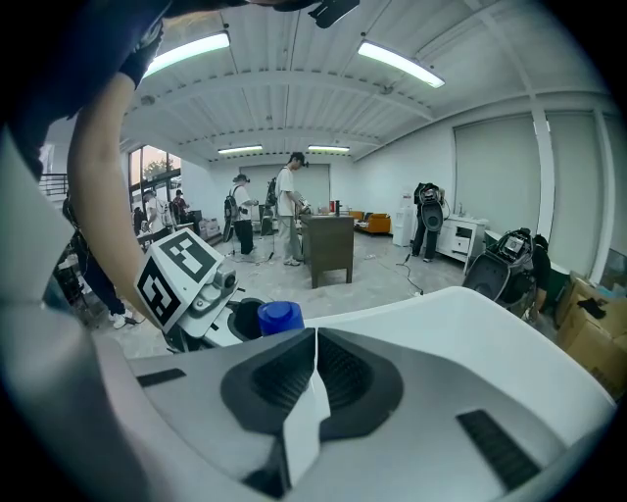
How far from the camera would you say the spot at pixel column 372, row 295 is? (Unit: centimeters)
156.0 cm

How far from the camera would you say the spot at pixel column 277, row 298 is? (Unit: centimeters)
156.5 cm

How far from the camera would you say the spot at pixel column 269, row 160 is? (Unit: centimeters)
452.0 cm

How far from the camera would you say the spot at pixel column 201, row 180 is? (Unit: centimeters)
423.7 cm

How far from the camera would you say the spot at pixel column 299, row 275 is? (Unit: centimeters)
208.2 cm

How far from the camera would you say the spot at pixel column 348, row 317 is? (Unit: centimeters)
36.5 cm

